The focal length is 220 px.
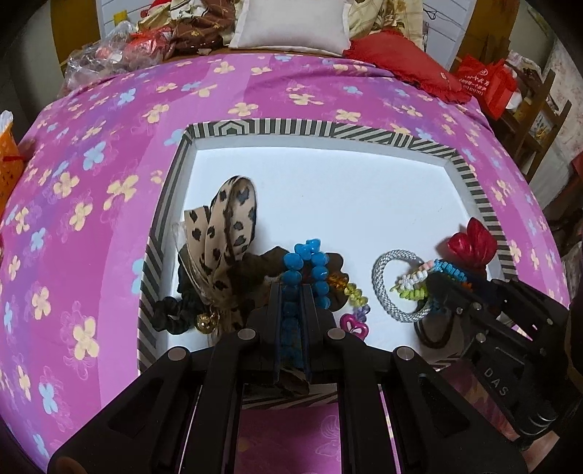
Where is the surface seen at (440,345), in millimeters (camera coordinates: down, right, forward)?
(90, 127, 141)

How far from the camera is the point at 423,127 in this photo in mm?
309

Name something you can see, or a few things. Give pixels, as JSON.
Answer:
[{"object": "blue faceted-bead bracelet", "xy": [304, 270]}]

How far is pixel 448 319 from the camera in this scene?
0.500 feet

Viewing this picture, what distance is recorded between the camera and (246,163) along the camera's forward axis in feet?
0.685

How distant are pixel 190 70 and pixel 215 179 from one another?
36.6cm

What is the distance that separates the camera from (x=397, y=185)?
21.8 cm

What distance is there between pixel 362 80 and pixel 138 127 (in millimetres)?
428

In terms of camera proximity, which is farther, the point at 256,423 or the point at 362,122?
the point at 362,122

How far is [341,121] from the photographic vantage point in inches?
10.72

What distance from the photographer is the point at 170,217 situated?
0.156 m

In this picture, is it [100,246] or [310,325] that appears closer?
[310,325]

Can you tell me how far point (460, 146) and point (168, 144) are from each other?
0.480 metres

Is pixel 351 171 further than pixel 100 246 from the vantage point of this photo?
Yes

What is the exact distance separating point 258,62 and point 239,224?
0.431 m

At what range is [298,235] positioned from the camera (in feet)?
0.583

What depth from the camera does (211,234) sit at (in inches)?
4.55

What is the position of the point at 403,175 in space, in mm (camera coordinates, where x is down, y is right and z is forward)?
(-73, 132, 227)
